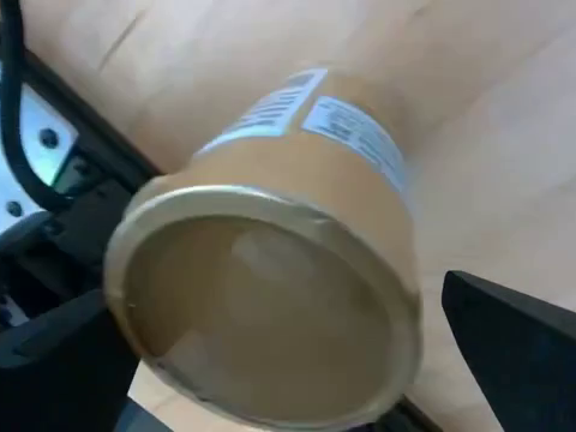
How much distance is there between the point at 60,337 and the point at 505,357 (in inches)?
3.49

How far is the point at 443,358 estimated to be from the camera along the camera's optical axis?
22.0cm

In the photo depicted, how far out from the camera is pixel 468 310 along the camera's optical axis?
0.098m

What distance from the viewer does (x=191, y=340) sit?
8.8 centimetres

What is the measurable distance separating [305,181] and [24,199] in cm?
18.4

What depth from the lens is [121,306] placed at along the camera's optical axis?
78 millimetres

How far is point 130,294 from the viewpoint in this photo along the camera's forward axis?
0.079 meters

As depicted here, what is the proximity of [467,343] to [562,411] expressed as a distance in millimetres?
26

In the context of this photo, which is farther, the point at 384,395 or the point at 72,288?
the point at 72,288

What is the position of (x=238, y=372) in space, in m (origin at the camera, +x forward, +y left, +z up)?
(0.089, 0.012, -0.036)

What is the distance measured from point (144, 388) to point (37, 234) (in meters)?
0.193

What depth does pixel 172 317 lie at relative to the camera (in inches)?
3.37

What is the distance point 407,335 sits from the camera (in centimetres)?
7.0

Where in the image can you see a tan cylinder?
(275, 251)

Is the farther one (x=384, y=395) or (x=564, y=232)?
(x=564, y=232)

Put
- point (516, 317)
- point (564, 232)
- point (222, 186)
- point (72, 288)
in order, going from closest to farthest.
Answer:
point (222, 186)
point (516, 317)
point (72, 288)
point (564, 232)

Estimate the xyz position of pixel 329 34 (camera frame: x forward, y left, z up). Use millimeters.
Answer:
(149, -15, 69)

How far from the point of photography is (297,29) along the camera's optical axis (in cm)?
15.0
